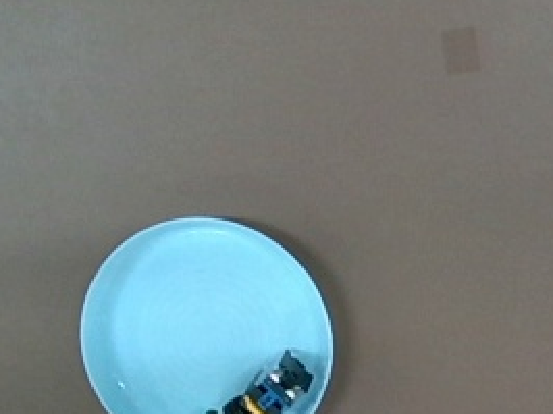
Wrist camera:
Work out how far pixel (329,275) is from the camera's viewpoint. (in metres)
Around 0.586 m
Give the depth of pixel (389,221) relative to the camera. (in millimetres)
Around 571 mm
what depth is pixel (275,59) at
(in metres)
Around 0.577 m
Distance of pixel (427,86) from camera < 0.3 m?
No
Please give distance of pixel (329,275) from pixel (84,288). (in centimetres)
Around 18.4 cm
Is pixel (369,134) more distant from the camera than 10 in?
Yes
